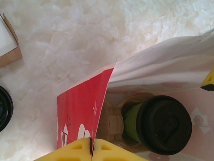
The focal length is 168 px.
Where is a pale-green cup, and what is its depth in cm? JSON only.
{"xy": [130, 121], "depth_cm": 28.1}
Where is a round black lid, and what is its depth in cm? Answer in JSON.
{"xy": [163, 125], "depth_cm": 23.8}
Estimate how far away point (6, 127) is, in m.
0.294
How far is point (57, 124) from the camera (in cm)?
30.6
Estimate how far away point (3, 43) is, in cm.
26.9
